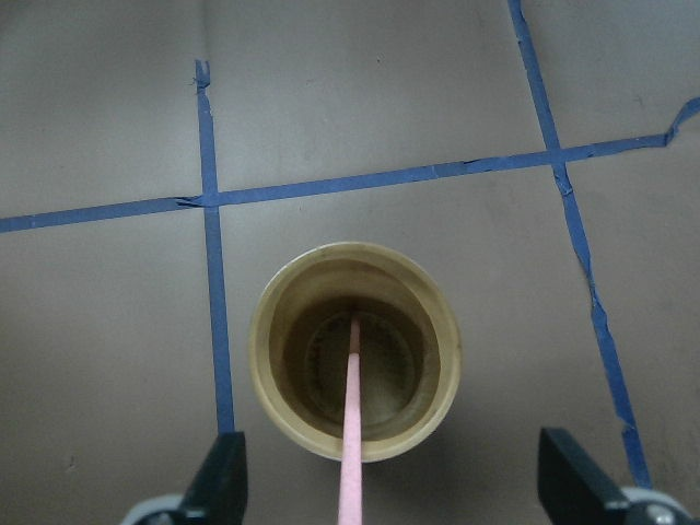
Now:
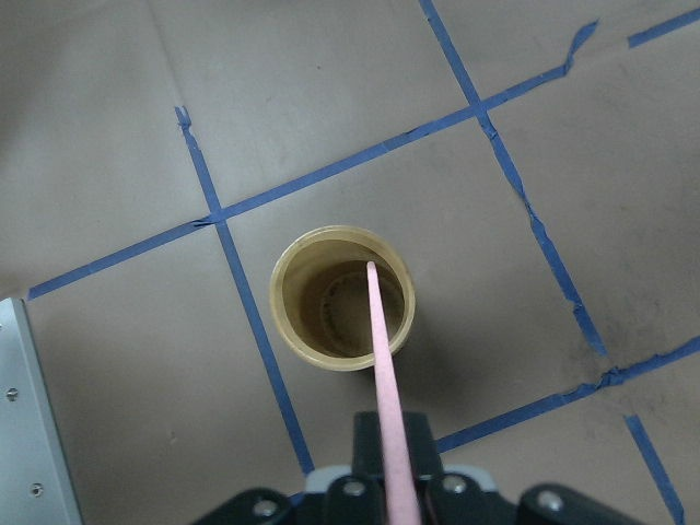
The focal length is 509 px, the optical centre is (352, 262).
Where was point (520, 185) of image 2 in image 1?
[587, 259]
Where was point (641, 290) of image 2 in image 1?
out of view
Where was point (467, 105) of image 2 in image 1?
[544, 149]
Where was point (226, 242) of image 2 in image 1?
[212, 233]
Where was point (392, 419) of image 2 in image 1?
moved
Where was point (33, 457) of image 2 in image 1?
out of view
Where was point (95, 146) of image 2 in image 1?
[87, 78]
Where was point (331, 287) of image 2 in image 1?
[329, 323]
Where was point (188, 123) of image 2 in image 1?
[207, 82]
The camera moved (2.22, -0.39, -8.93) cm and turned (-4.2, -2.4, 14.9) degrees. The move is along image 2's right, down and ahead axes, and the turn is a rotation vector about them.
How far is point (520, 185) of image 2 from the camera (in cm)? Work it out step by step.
Same point in image 1: (587, 259)
Lens distortion: small
Corrected for the turn = (587, 259) rotated by (4.2, 2.4, -14.9) degrees = (601, 157)
Disparity in x = 601 - 520 = 81 px
Pixels from centre = 601 - 352 = 249 px
Depth = (focal length * move right - pixels from centre * move ahead) / disparity = (509 * 2.22 - 249 * (-8.93)) / 81 = (1129.98 - (-2223.57)) / 81 = 3353.55 / 81 = 41.4 cm
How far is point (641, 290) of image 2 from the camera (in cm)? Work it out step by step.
Same point in image 1: out of view, so can't triangulate
Depth by eye ~ 38.5 cm
